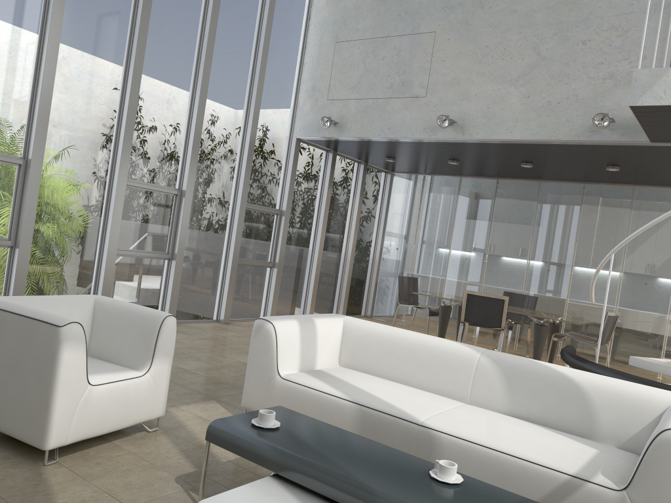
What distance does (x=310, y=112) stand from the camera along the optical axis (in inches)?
325

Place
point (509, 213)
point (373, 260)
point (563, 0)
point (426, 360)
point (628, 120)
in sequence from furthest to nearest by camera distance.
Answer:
1. point (373, 260)
2. point (509, 213)
3. point (563, 0)
4. point (628, 120)
5. point (426, 360)

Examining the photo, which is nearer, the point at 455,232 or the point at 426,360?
the point at 426,360

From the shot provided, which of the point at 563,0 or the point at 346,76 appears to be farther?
the point at 346,76

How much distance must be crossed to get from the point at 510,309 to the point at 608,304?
1865 millimetres

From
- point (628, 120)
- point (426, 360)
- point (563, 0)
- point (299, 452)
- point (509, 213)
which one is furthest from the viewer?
point (509, 213)

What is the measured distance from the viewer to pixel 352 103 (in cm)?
783

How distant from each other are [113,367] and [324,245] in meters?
6.31

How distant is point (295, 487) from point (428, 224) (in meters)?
8.12

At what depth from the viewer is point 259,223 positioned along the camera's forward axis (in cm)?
812

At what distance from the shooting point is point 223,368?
5.22 meters

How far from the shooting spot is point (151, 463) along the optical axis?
2982mm

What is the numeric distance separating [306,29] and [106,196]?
157 inches

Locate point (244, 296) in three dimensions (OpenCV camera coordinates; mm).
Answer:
(-1261, 624, 8073)

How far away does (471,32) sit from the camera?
6902 millimetres

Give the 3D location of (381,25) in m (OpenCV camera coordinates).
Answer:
(0.61, -2.98, 7.65)

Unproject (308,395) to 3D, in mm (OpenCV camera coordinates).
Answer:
(-166, 879, 3537)

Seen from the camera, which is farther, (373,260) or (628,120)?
(373,260)

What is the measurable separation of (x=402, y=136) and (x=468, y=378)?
169 inches

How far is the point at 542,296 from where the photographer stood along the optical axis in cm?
889

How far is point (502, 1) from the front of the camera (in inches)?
264

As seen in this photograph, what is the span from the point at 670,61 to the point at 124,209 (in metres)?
5.80

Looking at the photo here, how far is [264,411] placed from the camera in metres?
2.66
